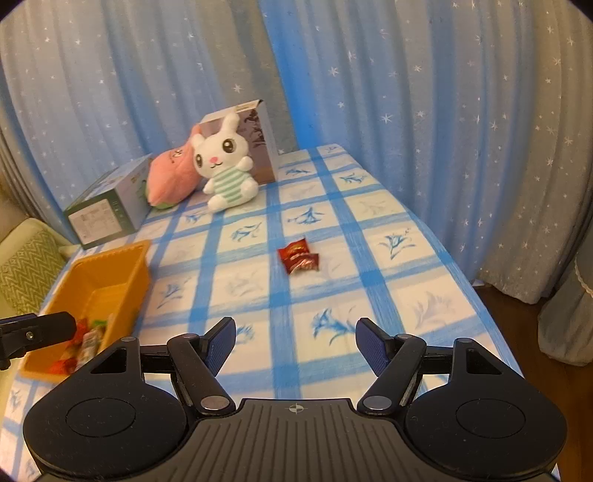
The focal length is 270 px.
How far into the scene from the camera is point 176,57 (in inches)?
24.92

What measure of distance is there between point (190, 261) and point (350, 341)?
1.004ft

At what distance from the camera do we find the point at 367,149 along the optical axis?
74.4cm

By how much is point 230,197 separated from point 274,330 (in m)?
0.320

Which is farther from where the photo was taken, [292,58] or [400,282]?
[292,58]

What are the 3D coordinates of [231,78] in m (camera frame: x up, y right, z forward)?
(0.475, -0.173, 0.615)

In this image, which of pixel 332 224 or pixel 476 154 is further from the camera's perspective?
pixel 476 154

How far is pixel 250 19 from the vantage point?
1.703 feet

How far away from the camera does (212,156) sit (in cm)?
50.6

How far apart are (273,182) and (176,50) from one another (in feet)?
1.836

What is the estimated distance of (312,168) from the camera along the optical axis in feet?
2.113

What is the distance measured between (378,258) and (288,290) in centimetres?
13.1

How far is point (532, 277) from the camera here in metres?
0.886

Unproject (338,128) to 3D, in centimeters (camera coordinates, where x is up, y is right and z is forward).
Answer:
(37.2, 12.4, 74.0)

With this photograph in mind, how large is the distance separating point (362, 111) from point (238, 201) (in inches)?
16.99

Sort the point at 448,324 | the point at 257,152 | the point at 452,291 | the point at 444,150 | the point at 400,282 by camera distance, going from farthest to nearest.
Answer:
the point at 444,150
the point at 257,152
the point at 400,282
the point at 452,291
the point at 448,324

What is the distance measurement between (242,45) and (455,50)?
58.1cm

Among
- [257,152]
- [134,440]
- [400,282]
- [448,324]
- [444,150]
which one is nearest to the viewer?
[134,440]

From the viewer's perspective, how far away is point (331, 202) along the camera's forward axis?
1.641 feet

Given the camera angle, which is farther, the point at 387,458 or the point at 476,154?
the point at 476,154

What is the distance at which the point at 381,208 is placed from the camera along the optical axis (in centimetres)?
45.4

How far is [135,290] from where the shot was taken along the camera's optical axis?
14.52 inches

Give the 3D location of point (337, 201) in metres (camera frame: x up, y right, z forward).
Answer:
(0.101, 0.076, 0.499)
